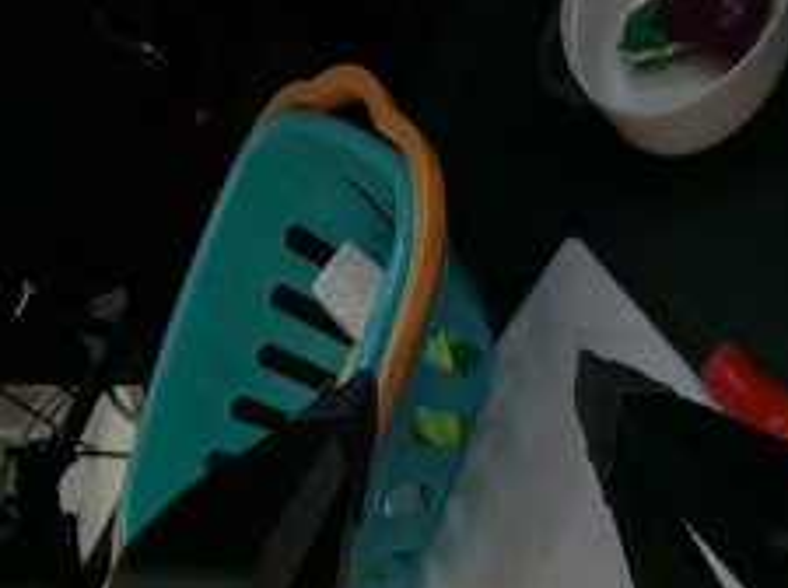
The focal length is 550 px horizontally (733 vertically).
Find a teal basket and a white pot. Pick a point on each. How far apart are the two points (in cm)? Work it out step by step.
Teal basket: pixel (246, 295), depth ≈ 34.5 cm
White pot: pixel (597, 85), depth ≈ 30.5 cm
Offset across the image ≈ 22.6 cm
Depth offset = 34.5 - 30.5 = 4.0 cm
Straight-line distance = √(offset across the image² + depth offset²) = √(22.6² + 4.0²) = 23.0 cm
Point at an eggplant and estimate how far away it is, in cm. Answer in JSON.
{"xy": [712, 12], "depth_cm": 27.5}
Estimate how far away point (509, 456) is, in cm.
32.5
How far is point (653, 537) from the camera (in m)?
0.114
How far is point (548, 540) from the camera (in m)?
0.301
